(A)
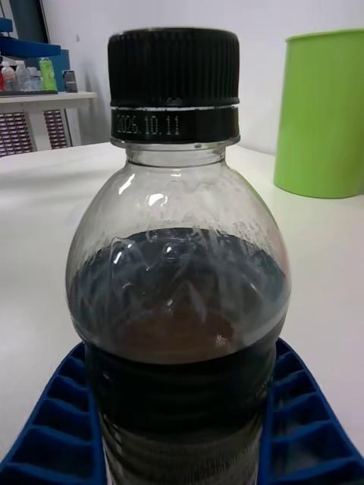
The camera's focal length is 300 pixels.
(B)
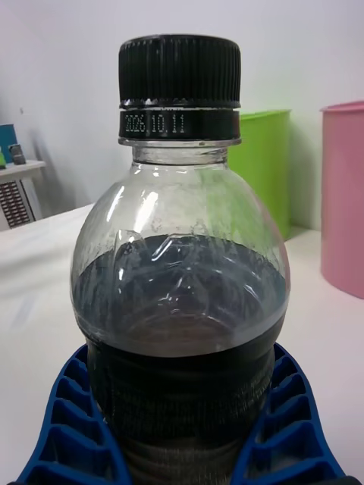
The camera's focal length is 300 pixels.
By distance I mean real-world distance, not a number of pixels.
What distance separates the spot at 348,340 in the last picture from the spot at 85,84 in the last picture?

121.4 cm

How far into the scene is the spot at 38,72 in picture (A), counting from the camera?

157.3 cm

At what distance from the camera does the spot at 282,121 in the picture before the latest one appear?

49.4 cm

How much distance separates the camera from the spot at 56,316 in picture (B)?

43.3 cm

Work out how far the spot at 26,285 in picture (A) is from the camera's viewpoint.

29.3 cm

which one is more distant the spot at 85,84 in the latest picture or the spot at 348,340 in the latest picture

the spot at 85,84 in the latest picture

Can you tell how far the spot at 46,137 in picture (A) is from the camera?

155.0 cm

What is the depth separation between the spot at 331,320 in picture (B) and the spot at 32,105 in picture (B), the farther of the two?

146.9 cm

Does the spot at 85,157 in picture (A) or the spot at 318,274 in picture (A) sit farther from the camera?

the spot at 85,157 in picture (A)

